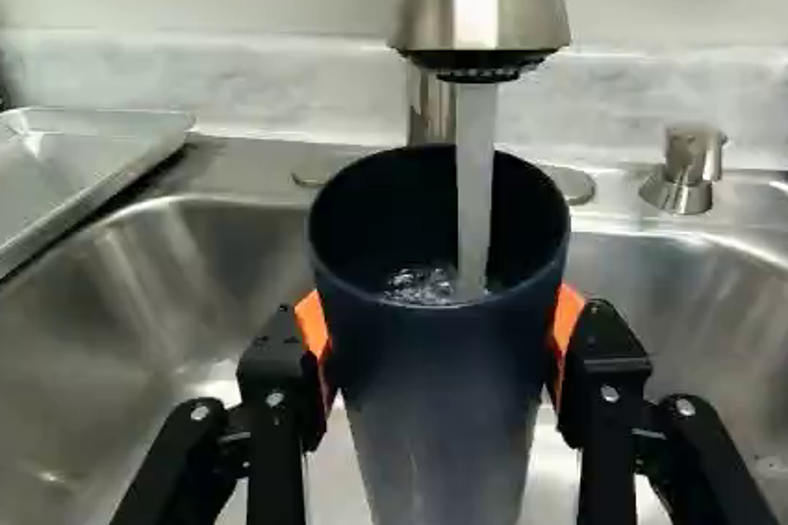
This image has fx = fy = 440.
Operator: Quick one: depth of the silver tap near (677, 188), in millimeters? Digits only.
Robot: 343
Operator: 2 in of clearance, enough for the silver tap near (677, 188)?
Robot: Yes.
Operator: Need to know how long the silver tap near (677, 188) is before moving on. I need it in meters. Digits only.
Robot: 0.067
